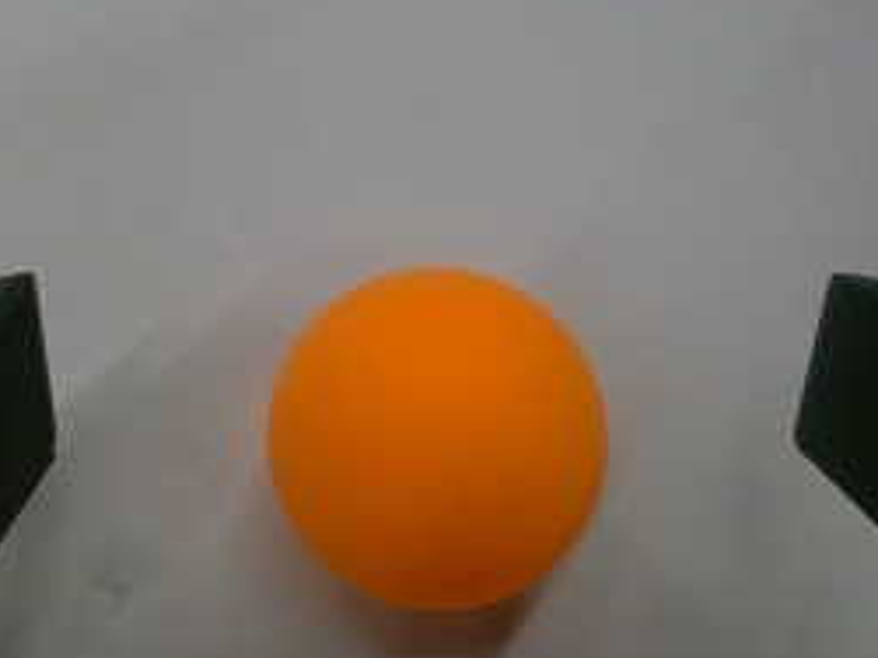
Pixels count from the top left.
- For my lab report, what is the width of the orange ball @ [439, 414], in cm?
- approximately 3.7 cm
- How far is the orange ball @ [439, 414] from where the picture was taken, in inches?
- approximately 3.0 in
